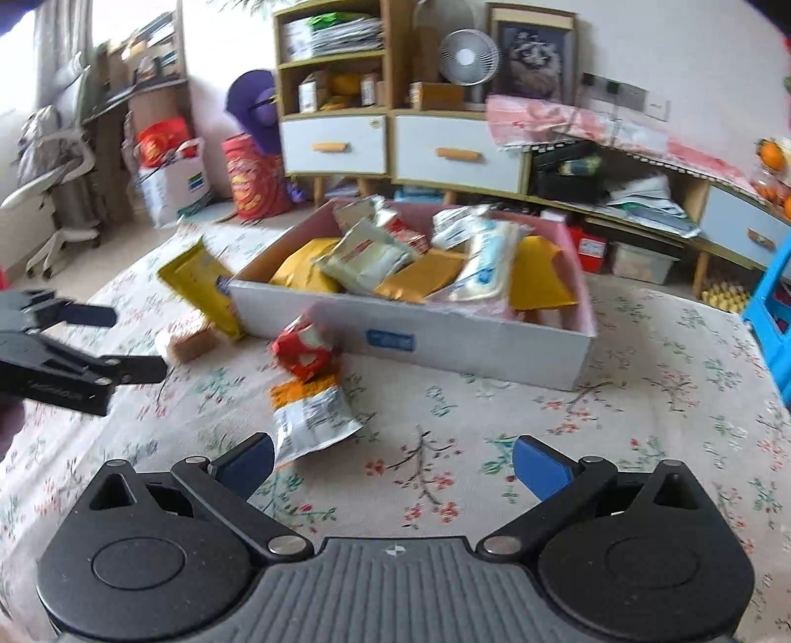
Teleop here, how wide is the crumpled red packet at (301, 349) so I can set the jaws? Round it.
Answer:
Around 3 cm, I'd say.
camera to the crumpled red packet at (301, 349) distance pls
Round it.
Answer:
I'd say 21 cm.
